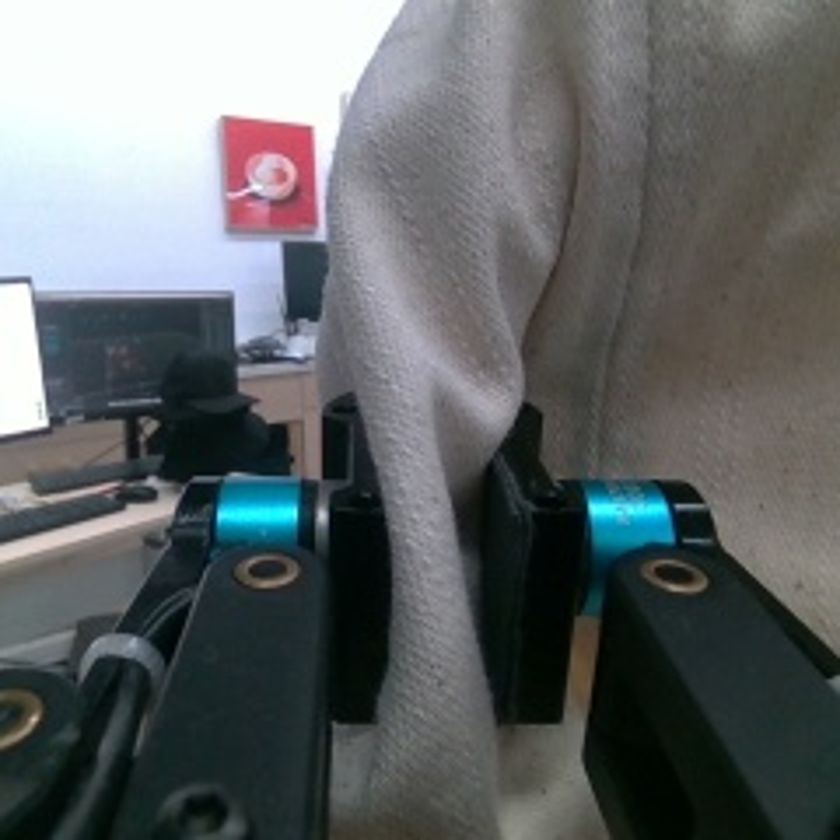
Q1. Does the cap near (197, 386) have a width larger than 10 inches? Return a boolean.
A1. False

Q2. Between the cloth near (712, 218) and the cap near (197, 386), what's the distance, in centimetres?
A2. Approximately 170.5 centimetres.

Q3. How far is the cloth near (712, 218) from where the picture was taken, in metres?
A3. Approximately 0.131 metres.

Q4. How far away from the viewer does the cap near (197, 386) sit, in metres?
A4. Approximately 1.783 metres.

